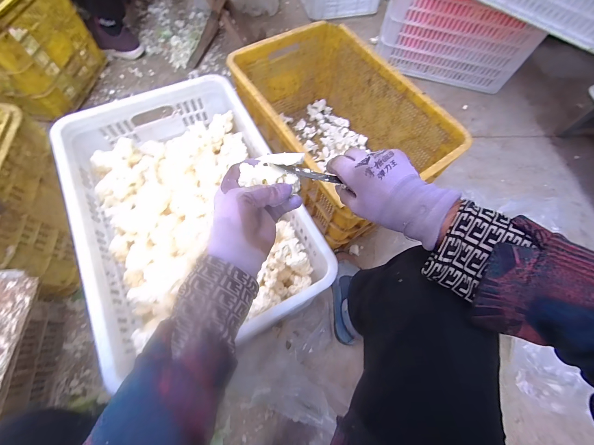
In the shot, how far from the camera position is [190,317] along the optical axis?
21.8 cm

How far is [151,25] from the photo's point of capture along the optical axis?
1.186 meters

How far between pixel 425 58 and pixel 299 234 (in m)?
1.028

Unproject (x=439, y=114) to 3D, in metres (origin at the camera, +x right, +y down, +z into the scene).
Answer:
(0.338, -0.257, 0.600)

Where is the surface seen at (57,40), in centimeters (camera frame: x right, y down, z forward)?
(-80.5, -61.1, 85.0)

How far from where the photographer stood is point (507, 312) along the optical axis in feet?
0.720

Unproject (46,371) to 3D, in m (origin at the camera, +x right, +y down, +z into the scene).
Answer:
(-0.571, 0.339, 0.577)

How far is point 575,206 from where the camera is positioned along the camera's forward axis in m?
0.911

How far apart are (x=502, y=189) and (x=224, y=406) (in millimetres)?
1060

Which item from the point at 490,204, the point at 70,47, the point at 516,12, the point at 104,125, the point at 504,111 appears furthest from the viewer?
the point at 504,111

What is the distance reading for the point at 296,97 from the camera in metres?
0.898

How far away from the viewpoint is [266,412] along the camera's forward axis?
576 mm

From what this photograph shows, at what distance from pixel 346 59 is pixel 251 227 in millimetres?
734

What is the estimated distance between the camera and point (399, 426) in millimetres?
274

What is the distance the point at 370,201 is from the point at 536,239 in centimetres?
13.8

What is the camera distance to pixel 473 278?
233 mm

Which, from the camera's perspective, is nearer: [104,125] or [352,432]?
[352,432]

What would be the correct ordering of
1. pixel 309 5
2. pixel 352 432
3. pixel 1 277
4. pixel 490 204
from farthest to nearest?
pixel 309 5
pixel 490 204
pixel 1 277
pixel 352 432

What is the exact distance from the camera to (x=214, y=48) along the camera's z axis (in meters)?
1.140

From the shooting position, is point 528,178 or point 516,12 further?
point 528,178

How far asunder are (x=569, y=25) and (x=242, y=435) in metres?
1.395

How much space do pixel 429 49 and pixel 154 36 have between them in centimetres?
119.8

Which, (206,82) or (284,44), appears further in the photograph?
(284,44)
